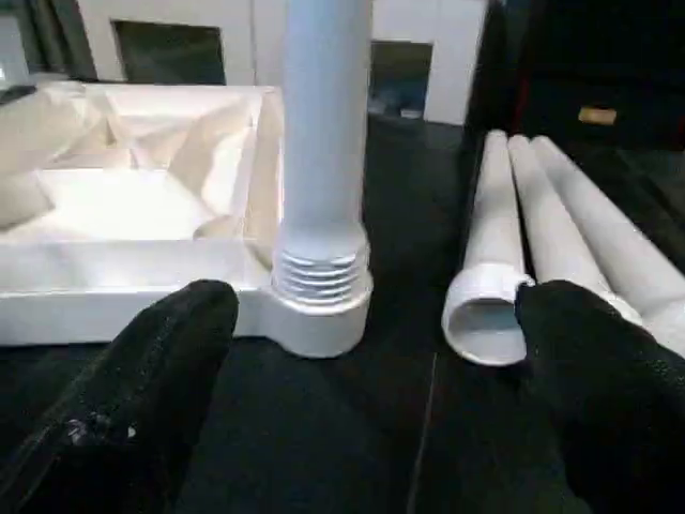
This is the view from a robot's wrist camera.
1. Which one is more distant from the lens: the point at 533,186 or the point at 589,369?
point at 533,186
2. What distance is the point at 598,421 from the camera at? Use m. Digits only.
0.069
3. Could you estimate how far the point at 91,247 is from the camera? Use m. Digits only.
0.248
4. please estimate depth for the point at 477,140
Use m. Digits only.
0.651
5. Camera distance of the point at 183,447? Use m. Digits only.
0.075
6. If I'm looking through this camera, how far away is the point at 561,220? Use m. Digits only.
0.332
7. Find the real distance, not the image one, between the point at 183,447 and the point at 91,247. Use m. Digits only.
0.216
